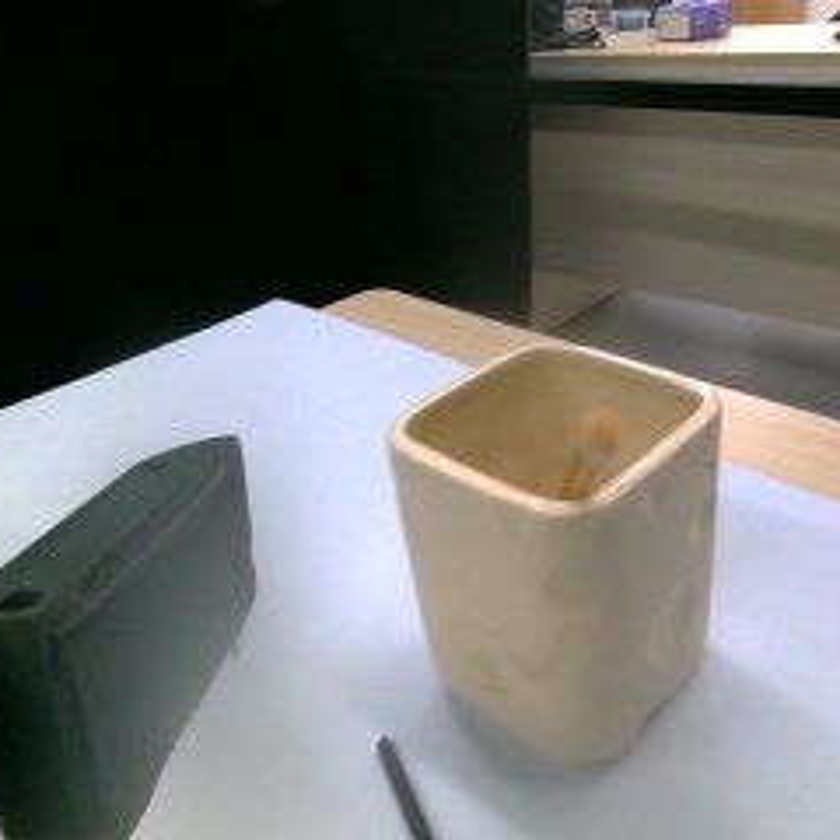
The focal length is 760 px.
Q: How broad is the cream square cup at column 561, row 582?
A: Somewhere near 0.096 m.
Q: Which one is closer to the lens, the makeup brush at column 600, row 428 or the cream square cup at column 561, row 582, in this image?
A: The cream square cup.
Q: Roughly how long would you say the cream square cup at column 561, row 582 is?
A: Approximately 0.136 m.
